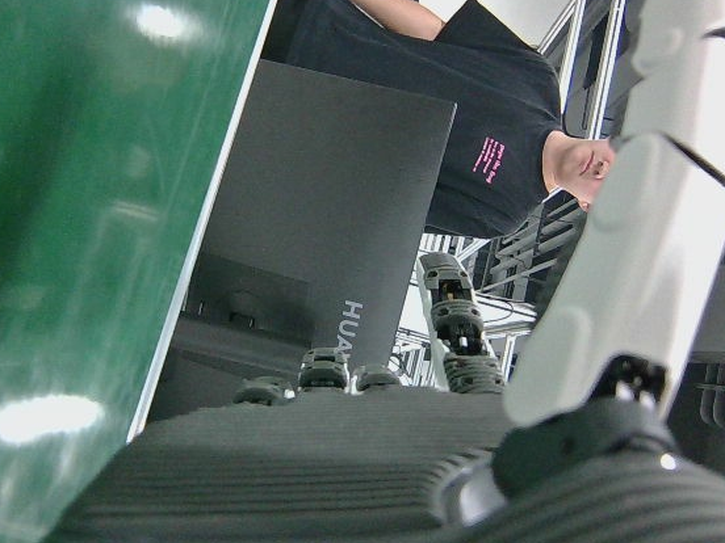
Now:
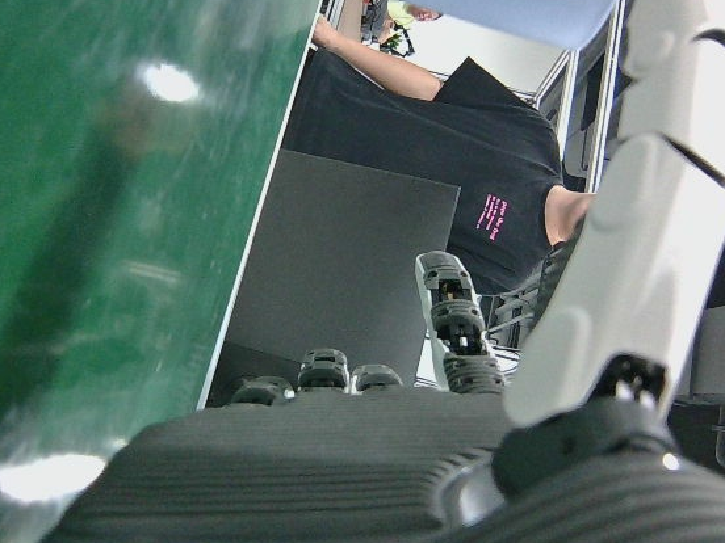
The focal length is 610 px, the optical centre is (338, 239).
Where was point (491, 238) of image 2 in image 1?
[488, 181]
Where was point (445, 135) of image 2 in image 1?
[445, 76]
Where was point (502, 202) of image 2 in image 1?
[500, 145]
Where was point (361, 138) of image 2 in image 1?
[360, 76]
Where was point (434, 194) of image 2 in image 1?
[428, 110]
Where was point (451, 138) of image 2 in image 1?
[451, 78]
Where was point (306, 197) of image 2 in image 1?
[300, 111]
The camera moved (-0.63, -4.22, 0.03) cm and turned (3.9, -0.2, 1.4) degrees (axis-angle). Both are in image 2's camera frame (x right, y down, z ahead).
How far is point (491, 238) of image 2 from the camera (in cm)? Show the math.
Same point in image 1: (488, 181)
Lens distortion: small
With the camera's turn undone = (488, 181) rotated by (-3.9, 0.2, -1.4) degrees = (489, 219)
Disparity in y = 219 - 238 = -19 px
Pixels from centre = 219 - 239 = -20 px
Depth = (focal length * move down - pixels from centre * move ahead) / disparity = (610 * (-4.22) - (-20) * 0.03) / (-19) = (-2574.2 - (-0.6)) / (-19) = -2573.6 / (-19) = 135.5 cm
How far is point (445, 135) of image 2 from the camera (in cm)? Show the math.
Same point in image 1: (445, 76)
Lens distortion: small
With the camera's turn undone = (445, 76) rotated by (-3.9, 0.2, -1.4) degrees = (442, 117)
Disparity in y = 117 - 135 = -18 px
Pixels from centre = 117 - 239 = -122 px
Depth = (focal length * move down - pixels from centre * move ahead) / disparity = (610 * (-4.22) - (-122) * 0.03) / (-18) = (-2574.2 - (-3.66)) / (-18) = -2570.54 / (-18) = 142.8 cm
